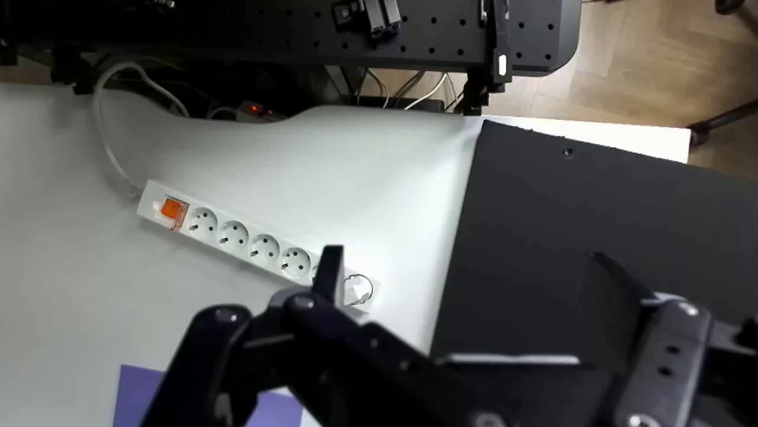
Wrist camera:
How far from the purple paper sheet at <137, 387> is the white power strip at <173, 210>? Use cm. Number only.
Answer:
26.3
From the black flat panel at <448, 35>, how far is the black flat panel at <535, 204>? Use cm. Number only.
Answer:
24.7
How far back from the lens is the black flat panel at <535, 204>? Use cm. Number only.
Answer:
57.5
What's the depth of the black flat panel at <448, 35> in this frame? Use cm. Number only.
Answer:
47.0
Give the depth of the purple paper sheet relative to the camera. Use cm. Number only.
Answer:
60.6
